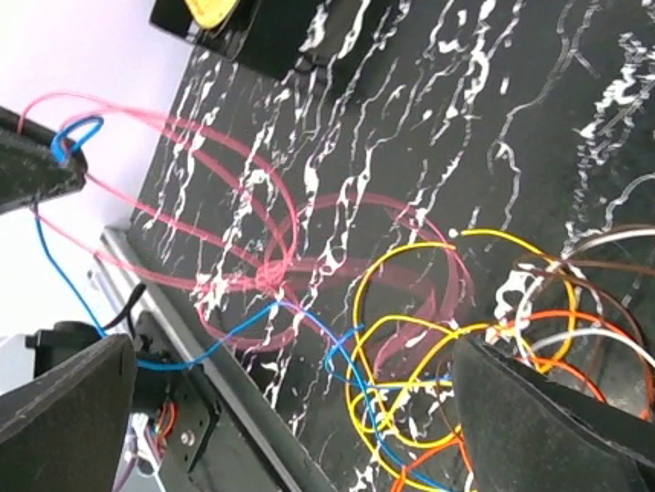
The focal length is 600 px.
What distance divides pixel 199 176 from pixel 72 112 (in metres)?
0.21

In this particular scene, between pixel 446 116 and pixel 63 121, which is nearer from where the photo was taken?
pixel 446 116

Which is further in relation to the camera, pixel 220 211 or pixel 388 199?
pixel 220 211

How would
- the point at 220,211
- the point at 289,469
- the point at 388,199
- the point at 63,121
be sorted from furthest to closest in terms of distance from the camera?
the point at 63,121
the point at 220,211
the point at 289,469
the point at 388,199

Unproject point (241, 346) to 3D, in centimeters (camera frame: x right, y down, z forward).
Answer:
(-7.7, 9.0, 53.0)

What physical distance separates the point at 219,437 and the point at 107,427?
429mm

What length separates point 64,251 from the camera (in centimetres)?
81.2

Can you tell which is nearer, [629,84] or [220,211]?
[629,84]

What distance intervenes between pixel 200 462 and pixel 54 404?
48.4cm

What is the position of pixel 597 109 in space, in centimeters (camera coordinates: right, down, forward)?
(14.5, -7.3, 32.8)

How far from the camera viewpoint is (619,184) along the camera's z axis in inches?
12.27

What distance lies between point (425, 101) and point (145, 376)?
0.36 m

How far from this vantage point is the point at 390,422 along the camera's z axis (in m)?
0.39

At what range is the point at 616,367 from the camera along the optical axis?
29.4cm

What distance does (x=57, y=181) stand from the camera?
0.674ft

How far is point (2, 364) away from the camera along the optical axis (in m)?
0.47

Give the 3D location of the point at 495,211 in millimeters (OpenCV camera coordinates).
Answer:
(100, -20, 363)

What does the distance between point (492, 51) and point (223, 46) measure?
0.35 meters

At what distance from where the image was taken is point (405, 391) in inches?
15.15

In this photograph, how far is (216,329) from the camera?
568mm

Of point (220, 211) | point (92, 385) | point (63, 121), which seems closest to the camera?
point (92, 385)

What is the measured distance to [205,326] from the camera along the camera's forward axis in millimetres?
584

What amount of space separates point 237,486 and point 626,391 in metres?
0.33
